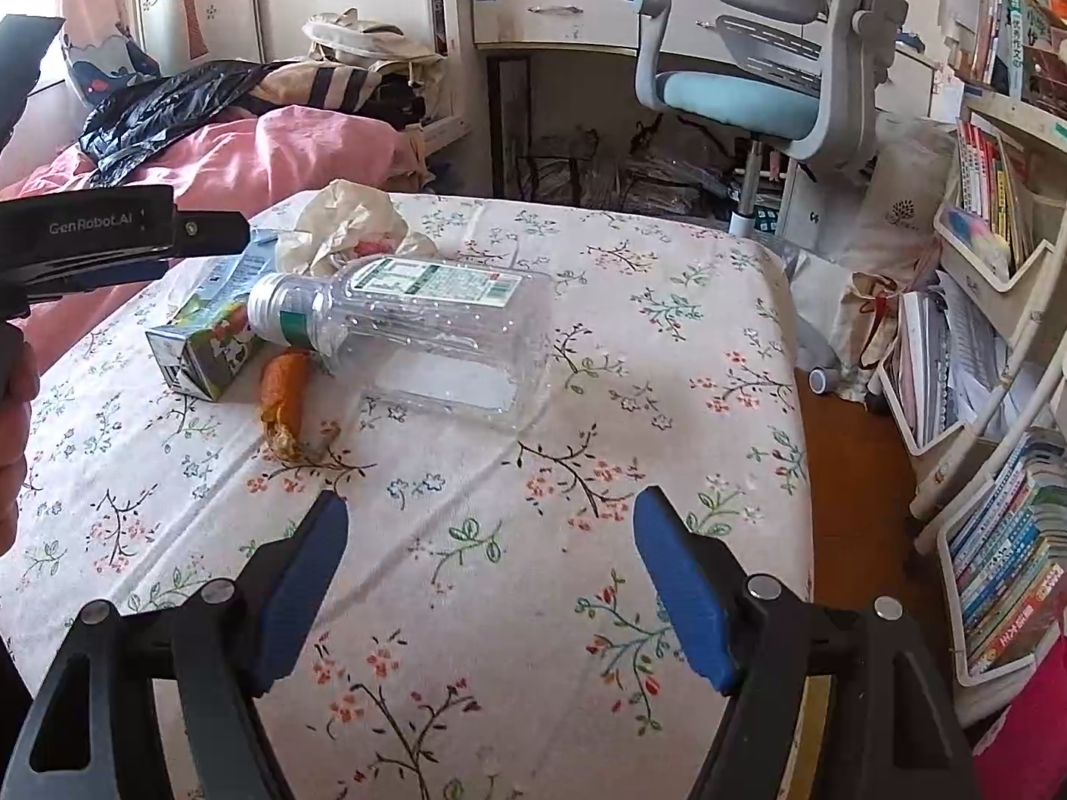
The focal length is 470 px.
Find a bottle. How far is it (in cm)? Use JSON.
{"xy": [424, 333], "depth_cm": 19.2}
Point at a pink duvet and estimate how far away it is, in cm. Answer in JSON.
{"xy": [244, 165], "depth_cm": 50.6}
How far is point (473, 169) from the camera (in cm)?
120.7
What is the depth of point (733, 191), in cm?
121.6
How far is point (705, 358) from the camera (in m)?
0.232
